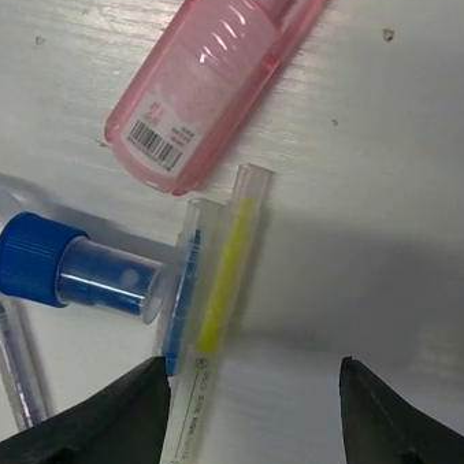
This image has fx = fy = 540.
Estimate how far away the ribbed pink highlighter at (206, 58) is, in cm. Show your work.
Real span: about 2.6 cm
Opposite edges: (165, 30), (260, 95)
Span in the image = sqrt((260 - 165)^2 + (95 - 30)^2) = 115 px
Depth = focal length * real span / span in the image = 540 * 2.6 / 115 = 12.2 cm
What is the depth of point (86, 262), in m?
0.136
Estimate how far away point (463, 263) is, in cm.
14.2
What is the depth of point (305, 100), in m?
0.132
